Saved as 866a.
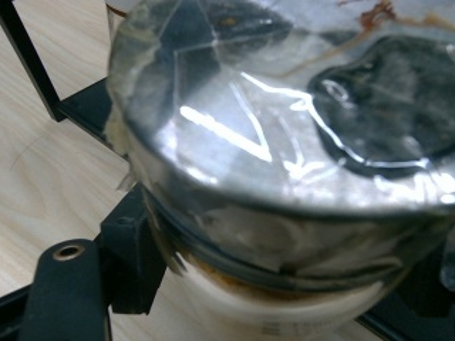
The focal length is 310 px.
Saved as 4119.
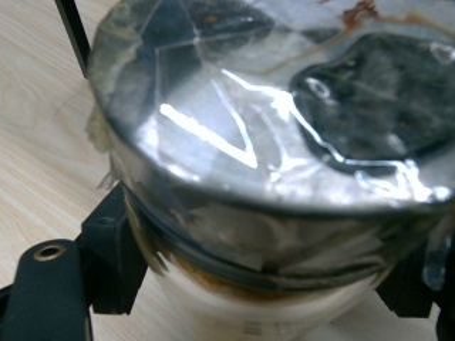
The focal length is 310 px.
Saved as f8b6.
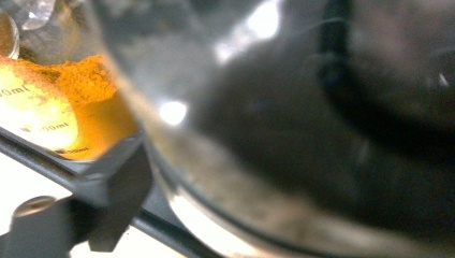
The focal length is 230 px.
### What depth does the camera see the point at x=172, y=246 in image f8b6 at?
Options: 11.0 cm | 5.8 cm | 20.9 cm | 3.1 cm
11.0 cm

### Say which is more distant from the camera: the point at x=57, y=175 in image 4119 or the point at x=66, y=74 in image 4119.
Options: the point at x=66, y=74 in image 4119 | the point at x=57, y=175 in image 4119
the point at x=66, y=74 in image 4119

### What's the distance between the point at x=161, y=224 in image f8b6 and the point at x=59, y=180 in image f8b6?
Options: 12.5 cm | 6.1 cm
6.1 cm

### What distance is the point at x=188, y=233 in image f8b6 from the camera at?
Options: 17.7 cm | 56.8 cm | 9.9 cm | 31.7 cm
9.9 cm

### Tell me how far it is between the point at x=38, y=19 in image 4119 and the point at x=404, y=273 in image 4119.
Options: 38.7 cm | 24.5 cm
38.7 cm

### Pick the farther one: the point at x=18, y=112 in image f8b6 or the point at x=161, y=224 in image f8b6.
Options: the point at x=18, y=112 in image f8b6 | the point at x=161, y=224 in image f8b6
the point at x=161, y=224 in image f8b6

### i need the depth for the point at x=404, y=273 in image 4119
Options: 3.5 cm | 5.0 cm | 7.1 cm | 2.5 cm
7.1 cm

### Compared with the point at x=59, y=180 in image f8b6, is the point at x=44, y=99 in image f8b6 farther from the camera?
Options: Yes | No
No

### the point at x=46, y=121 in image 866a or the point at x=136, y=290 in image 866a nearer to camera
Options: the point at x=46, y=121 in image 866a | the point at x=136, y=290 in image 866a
the point at x=136, y=290 in image 866a

